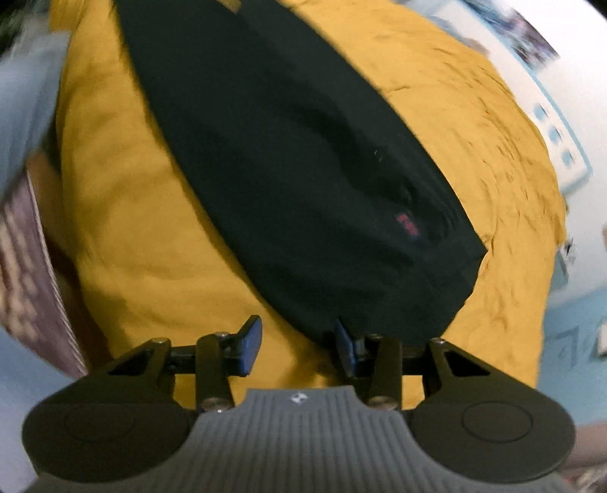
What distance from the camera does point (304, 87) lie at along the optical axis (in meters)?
0.246

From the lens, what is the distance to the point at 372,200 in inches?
9.74

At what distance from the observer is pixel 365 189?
0.248 metres

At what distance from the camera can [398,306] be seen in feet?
0.656

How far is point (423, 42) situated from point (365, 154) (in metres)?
1.154

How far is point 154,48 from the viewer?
0.640ft

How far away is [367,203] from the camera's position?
0.787 ft

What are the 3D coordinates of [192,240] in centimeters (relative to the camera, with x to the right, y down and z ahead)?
(-6.8, -0.8, 16.7)

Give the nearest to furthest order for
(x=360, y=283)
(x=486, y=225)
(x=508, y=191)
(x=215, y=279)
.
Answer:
(x=215, y=279) → (x=360, y=283) → (x=486, y=225) → (x=508, y=191)

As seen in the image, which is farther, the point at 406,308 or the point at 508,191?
the point at 508,191

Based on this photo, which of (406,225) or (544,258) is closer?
(406,225)

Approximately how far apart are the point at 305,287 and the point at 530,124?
1634 millimetres

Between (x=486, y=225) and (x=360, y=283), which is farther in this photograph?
(x=486, y=225)

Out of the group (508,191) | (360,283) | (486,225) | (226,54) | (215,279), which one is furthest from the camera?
(508,191)

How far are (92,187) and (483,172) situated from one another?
2.119 feet

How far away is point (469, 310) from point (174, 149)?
0.323m

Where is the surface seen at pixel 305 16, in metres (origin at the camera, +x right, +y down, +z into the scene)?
(0.004, -0.490, 0.436)

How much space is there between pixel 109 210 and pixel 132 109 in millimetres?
87

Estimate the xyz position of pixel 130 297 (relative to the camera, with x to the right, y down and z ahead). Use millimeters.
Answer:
(-107, 27, 151)

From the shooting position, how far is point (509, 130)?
3.099 feet

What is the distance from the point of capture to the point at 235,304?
15.9cm

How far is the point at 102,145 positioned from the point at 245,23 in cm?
25.9

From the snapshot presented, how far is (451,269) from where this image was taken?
0.884 feet
